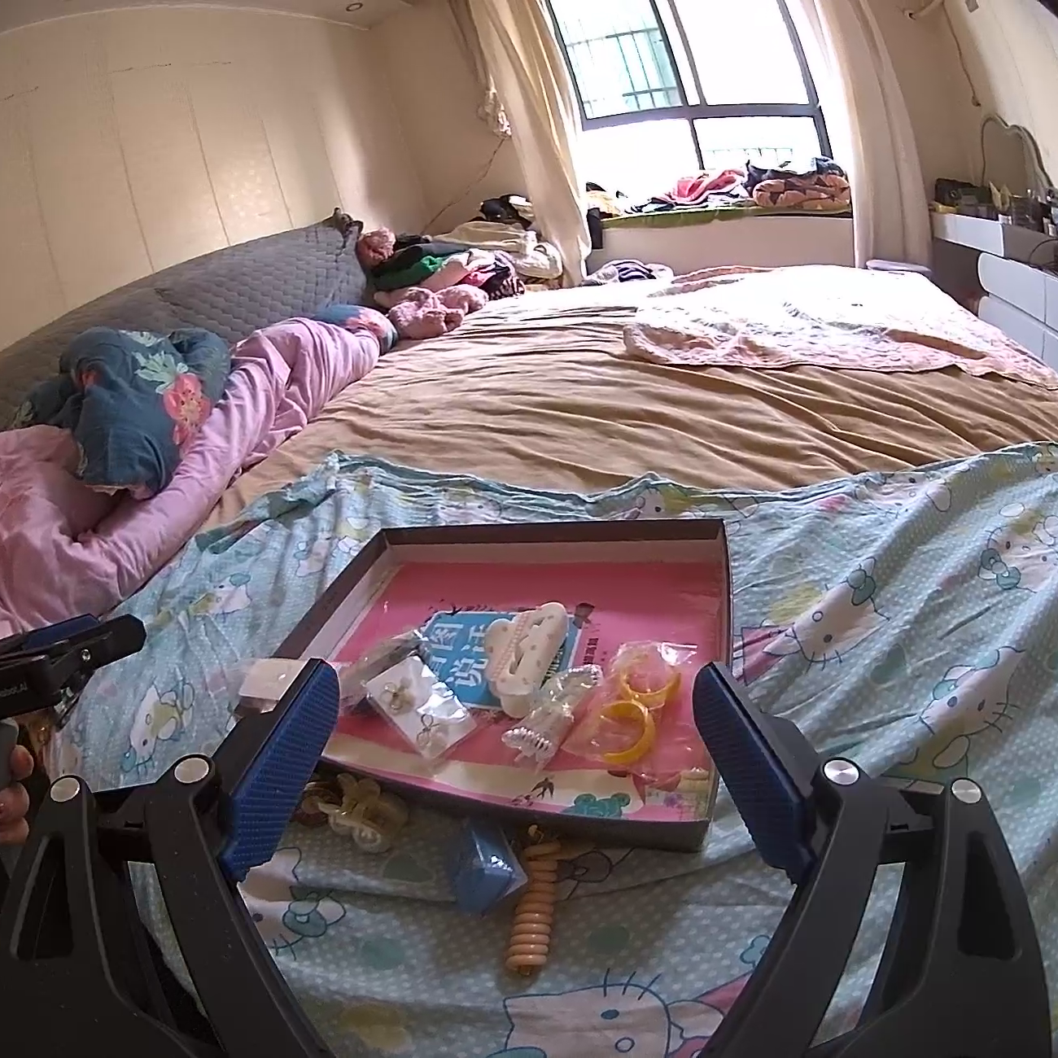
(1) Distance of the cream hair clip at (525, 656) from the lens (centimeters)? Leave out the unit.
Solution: 29.3
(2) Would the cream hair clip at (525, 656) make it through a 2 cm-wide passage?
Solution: no
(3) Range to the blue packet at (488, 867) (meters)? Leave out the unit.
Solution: 0.180
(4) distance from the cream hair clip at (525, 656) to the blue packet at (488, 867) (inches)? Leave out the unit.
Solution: 5.3
